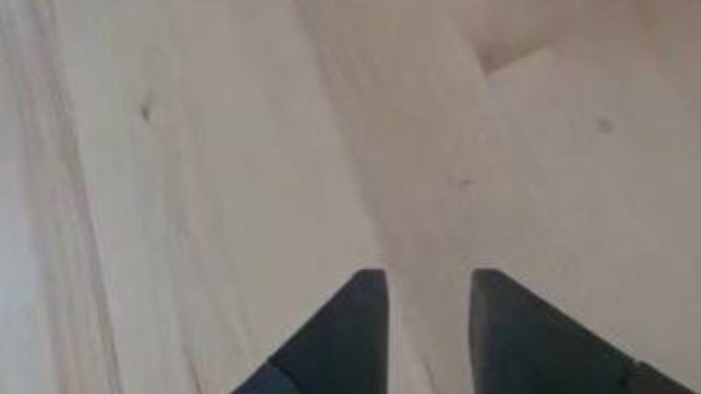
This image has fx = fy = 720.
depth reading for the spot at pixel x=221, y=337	21.6 centimetres
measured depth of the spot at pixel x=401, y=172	21.0 centimetres
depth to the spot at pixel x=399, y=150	21.2 centimetres
